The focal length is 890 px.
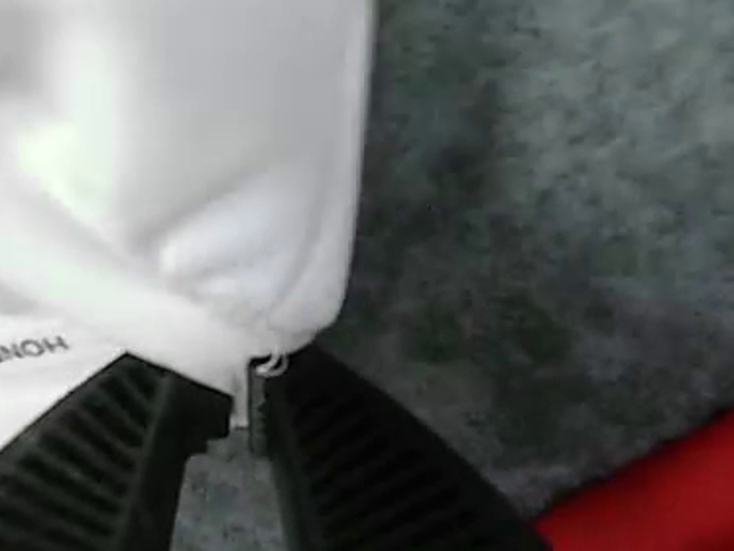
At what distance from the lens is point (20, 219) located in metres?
0.11

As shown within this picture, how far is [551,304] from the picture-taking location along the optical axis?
120 mm

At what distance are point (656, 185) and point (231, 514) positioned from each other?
0.09 m

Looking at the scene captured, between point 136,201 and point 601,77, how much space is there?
0.181ft

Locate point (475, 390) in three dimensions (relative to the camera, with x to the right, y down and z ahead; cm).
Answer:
(1.5, 1.6, 12.9)

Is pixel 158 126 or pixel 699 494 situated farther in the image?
pixel 699 494

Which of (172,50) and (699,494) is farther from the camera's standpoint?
(699,494)

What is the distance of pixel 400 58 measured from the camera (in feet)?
0.33

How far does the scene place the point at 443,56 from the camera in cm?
10.0

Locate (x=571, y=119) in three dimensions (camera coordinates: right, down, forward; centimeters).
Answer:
(2.3, -1.8, 10.4)

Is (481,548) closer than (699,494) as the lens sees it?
Yes

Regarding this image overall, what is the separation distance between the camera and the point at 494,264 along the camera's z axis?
0.382ft

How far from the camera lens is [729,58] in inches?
3.88

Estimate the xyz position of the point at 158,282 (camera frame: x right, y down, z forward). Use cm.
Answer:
(-2.6, 0.1, 11.2)

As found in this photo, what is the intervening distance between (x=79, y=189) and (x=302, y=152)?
0.03 m

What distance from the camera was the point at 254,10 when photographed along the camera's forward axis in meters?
0.09

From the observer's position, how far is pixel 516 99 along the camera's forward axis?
0.336 feet

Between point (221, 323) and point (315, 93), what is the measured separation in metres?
0.03

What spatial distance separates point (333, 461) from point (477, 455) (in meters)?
0.04

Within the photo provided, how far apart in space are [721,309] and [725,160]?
0.02 m

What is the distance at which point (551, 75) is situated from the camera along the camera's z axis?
10.1 cm
